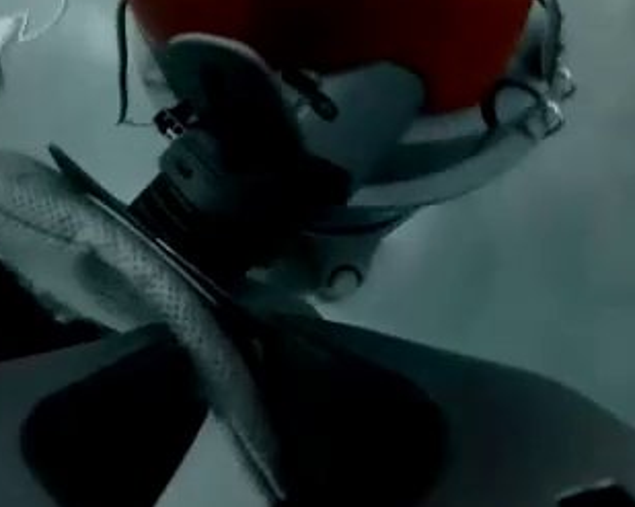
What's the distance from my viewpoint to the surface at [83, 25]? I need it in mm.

495 mm

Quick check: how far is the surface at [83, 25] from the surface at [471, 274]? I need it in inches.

40.3 in

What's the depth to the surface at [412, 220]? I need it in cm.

50.7 cm

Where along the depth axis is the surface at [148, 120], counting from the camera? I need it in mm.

498 mm

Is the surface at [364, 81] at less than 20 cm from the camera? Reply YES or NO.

YES

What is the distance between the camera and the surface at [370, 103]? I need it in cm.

11.3 cm

